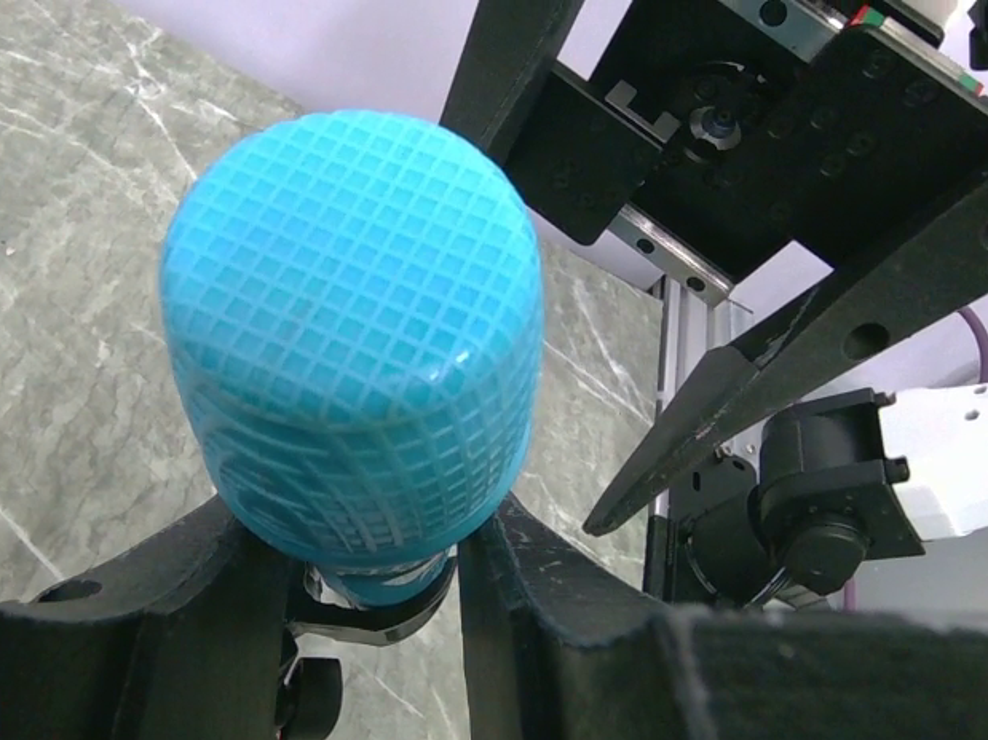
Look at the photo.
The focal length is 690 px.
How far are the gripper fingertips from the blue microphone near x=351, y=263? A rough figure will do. 9 cm.
